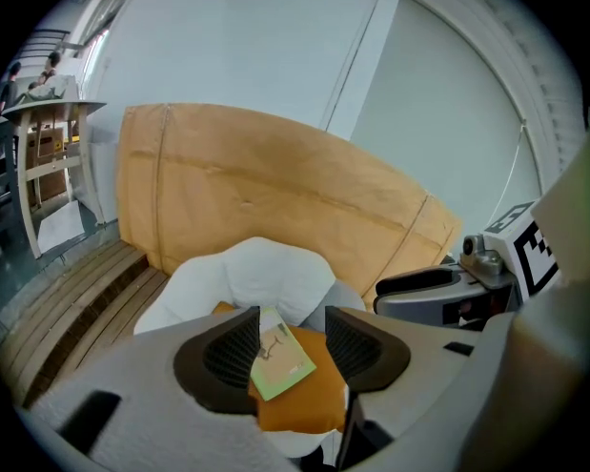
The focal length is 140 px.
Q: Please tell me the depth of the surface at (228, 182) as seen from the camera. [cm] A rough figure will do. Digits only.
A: 53
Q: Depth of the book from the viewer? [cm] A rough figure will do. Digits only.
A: 31
